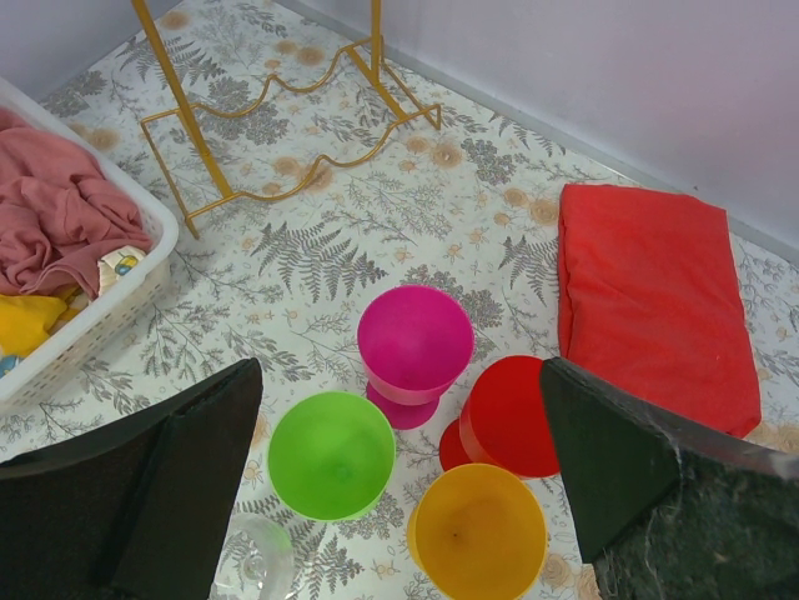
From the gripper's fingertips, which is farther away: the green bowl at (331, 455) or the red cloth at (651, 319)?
red cloth
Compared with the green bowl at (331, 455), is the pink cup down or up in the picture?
up
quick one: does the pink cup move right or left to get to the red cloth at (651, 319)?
right
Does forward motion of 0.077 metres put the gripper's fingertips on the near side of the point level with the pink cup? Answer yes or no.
yes
